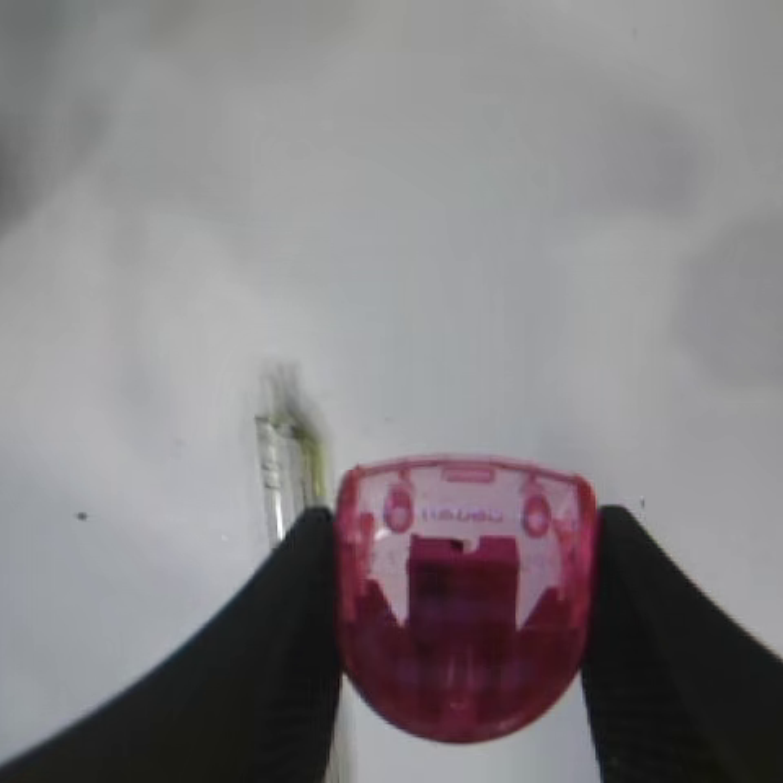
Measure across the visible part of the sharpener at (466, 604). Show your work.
Physical size ≈ 4.0 cm
Edges: (466, 457), (466, 743)
Size in pixels = 743 - 457 = 286 px
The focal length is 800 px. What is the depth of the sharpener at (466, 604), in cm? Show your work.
Depth = focal length * physical size / size in pixels = 800 * 4.0 / 286 = 11.2 cm
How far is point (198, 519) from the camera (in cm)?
23.1
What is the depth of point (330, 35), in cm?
21.2
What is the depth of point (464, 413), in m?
0.220
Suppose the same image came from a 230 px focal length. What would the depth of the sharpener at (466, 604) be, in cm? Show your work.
Depth = focal length * physical size / size in pixels = 230 * 4.0 / 286 = 3.2 cm
